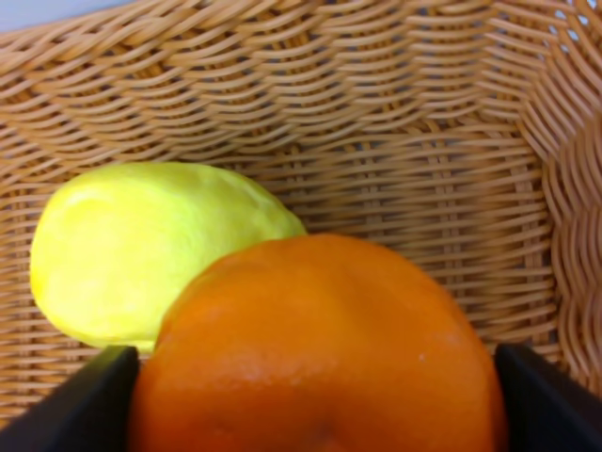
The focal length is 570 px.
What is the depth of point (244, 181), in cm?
17.2
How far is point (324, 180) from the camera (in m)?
0.203
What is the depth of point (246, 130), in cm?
20.0
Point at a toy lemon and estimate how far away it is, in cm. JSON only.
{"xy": [140, 250], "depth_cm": 15.8}
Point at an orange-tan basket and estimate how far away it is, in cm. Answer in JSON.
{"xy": [422, 113], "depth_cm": 19.1}
